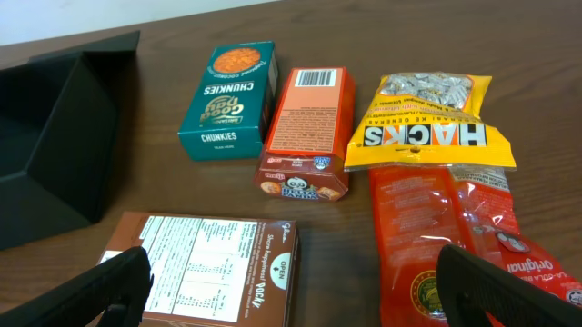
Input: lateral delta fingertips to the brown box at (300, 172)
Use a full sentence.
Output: Relative to the jaws, the side-to-side position of the brown box at (300, 172) is 0.9 cm right.
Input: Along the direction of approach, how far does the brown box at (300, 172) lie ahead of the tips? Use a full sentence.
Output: The axial distance from the jaws to the brown box at (300, 172) is 13.7 cm.
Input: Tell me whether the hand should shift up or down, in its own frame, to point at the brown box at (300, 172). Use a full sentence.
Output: To aim directly at the brown box at (300, 172), the end effector must shift, in its own frame, down.
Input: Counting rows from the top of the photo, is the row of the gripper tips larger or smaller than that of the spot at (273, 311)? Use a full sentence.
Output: The row number is smaller for the gripper tips.
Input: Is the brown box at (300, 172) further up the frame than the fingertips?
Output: Yes.
